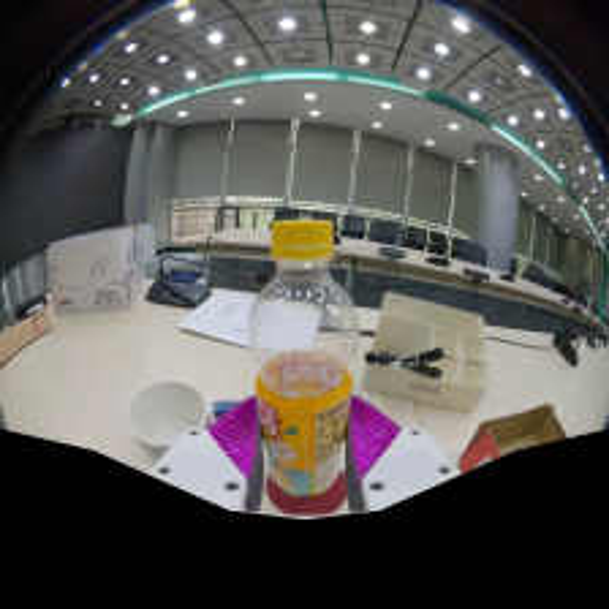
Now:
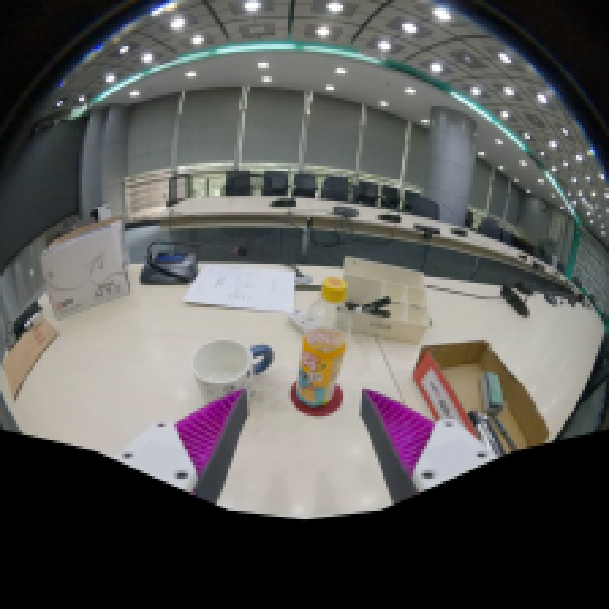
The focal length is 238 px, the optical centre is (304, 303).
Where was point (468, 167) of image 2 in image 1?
[513, 208]
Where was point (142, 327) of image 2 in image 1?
[126, 346]
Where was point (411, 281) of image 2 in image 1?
[468, 327]
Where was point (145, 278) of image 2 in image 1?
[151, 295]
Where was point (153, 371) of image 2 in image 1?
[115, 397]
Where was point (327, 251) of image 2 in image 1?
[371, 295]
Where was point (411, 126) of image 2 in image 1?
[457, 167]
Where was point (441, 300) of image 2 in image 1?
[497, 353]
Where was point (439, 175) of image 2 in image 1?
[485, 218]
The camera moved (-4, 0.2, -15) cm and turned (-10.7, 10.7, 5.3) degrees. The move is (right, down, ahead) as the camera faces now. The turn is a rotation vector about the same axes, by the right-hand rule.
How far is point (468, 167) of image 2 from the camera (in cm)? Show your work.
Same point in image 1: (513, 208)
Lens distortion: too large to triangulate
Depth ≈ 297.5 cm
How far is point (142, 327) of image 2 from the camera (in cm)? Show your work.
Same point in image 1: (126, 346)
Lens distortion: too large to triangulate
Depth ≈ 47.1 cm
